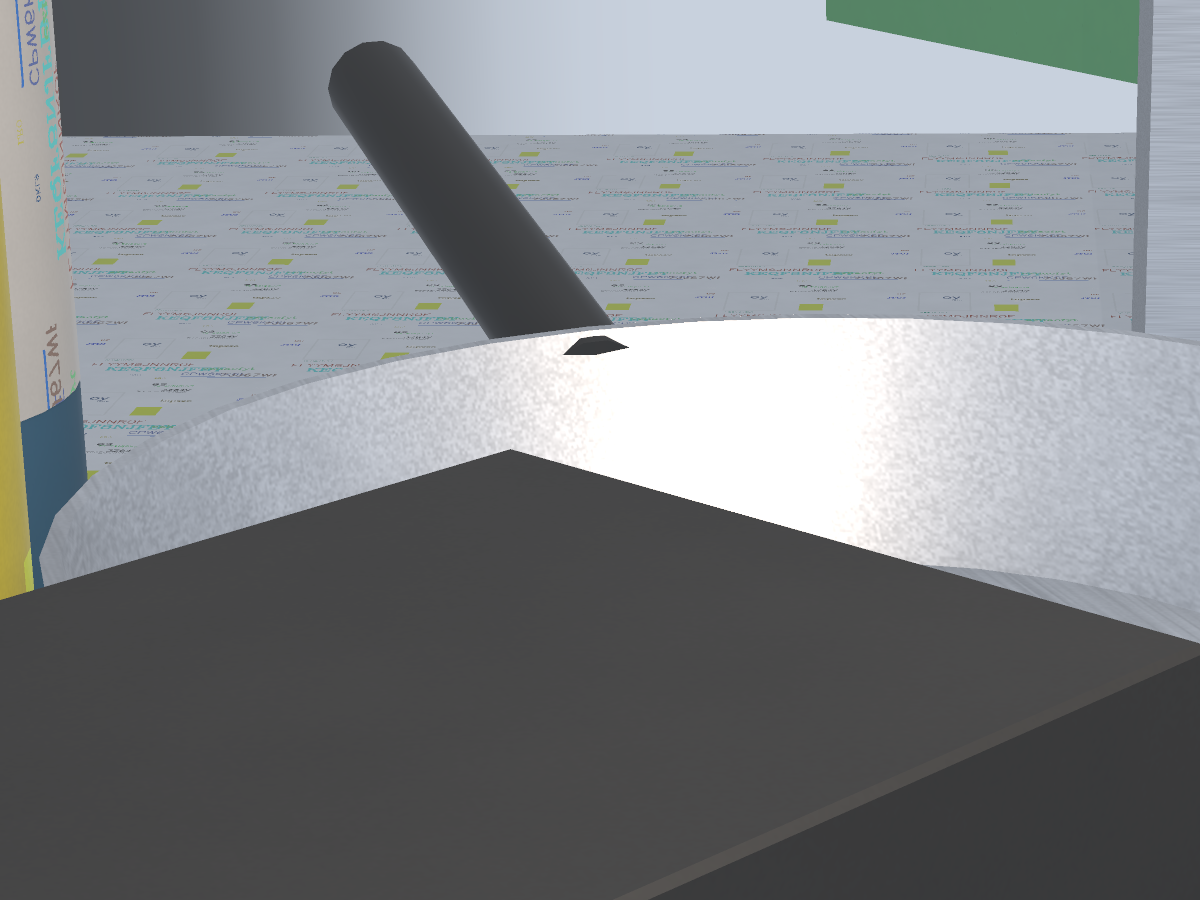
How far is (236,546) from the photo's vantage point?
32.9 centimetres

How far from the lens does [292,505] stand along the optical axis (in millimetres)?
546

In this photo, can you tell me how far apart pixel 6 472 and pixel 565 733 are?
0.184 m

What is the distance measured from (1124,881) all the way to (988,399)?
298 mm

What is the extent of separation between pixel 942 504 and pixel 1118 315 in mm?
3248

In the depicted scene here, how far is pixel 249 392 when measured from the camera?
354.2 cm

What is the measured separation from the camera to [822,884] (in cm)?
26.0

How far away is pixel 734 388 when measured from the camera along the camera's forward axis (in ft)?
1.940

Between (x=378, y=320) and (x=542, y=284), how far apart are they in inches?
127.84

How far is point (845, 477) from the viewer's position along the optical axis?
1.925 feet

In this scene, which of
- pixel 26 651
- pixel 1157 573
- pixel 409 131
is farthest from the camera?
pixel 409 131

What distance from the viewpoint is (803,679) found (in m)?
0.288

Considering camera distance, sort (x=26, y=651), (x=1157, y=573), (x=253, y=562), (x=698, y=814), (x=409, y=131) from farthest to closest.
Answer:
(x=409, y=131) → (x=1157, y=573) → (x=253, y=562) → (x=26, y=651) → (x=698, y=814)

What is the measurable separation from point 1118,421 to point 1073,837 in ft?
0.970

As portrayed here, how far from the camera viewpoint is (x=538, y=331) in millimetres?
598

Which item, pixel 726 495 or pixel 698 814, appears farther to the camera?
pixel 726 495

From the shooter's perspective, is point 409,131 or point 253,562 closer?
point 253,562

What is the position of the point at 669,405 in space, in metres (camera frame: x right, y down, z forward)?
(0.013, -0.008, 0.589)

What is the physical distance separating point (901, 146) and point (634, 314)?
1094 millimetres

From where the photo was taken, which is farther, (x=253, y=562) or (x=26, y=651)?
(x=253, y=562)

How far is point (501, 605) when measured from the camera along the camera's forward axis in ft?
1.015

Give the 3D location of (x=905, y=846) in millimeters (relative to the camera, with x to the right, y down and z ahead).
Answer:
(26, 34, 267)

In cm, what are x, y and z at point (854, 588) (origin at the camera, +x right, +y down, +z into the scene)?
(2.6, 1.4, 31.2)
